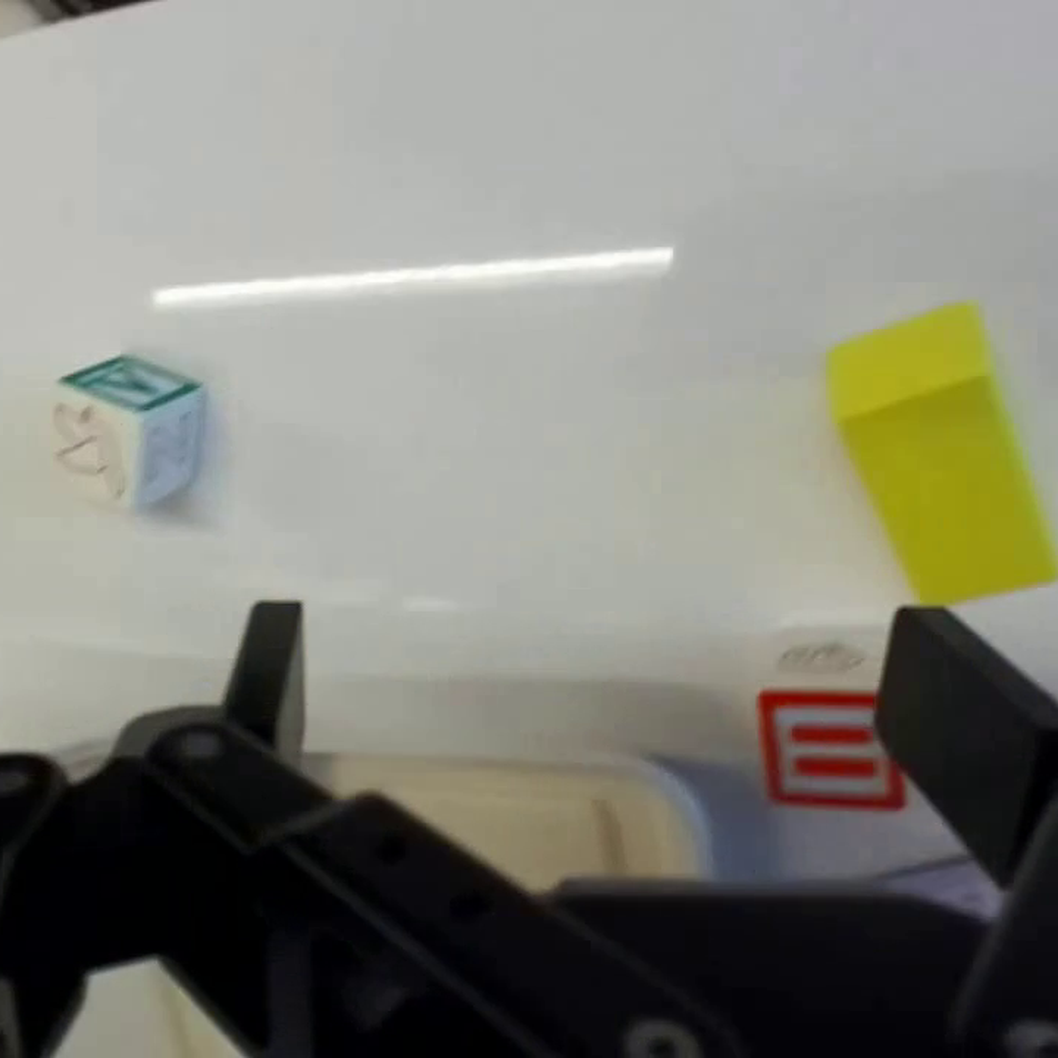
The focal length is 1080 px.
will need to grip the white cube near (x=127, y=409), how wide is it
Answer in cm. Approx. 4.1 centimeters.
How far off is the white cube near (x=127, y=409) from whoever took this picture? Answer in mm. Approx. 287 millimeters.
